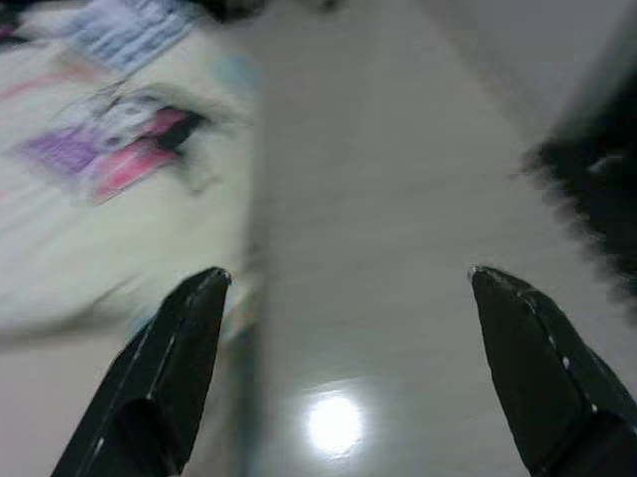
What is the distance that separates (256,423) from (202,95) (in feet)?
1.94

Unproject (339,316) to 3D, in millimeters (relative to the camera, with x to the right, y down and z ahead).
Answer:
(45, 166, 884)

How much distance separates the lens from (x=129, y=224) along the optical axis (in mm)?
394

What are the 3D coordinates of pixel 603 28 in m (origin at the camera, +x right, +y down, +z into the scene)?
(0.620, -0.457, 0.897)

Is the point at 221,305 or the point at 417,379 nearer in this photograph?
the point at 221,305

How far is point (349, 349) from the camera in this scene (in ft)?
2.77

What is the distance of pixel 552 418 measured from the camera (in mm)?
74

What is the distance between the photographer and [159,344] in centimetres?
7.7

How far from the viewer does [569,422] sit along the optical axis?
7.0 cm

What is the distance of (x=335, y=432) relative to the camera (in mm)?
770

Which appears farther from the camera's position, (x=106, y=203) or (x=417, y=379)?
(x=417, y=379)

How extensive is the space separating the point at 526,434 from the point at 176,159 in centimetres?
46.4

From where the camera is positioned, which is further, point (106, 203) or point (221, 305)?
point (106, 203)

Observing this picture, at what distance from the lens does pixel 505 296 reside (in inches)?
3.74

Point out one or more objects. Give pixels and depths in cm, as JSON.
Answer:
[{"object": "patterned blanket", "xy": [108, 168], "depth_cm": 44.4}]

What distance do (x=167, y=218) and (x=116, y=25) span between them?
0.47 m

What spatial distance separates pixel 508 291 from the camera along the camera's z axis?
0.09 meters
